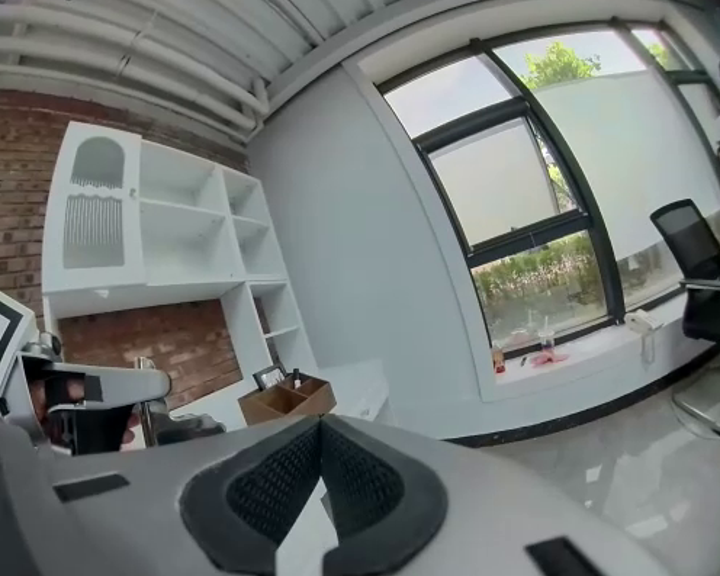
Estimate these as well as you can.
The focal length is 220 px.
Q: the depth at the surface at (172, 306)?
A: 0.76 m
Q: How much distance separates the camera from the surface at (325, 360)?
A: 1.35 m
Q: How far off is the surface at (341, 227) from whoever took this picture?
A: 1.31 m
Q: Tell me how far into the scene the surface at (366, 142) sits, measured from the camera.
A: 1.26 m
Q: What's the distance from my viewpoint to the surface at (331, 308)?
A: 1.33 m
